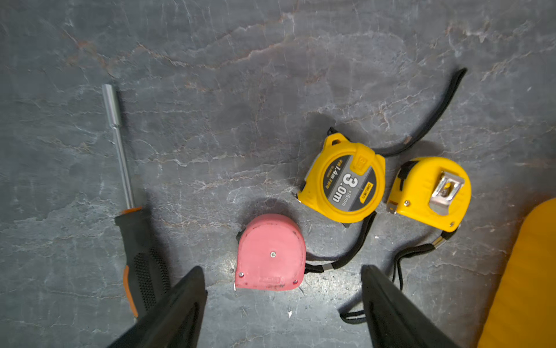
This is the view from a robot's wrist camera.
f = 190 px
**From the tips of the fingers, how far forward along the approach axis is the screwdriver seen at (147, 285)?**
0.036 meters

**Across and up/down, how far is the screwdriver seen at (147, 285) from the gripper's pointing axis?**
0.105 meters left, 0.058 meters down

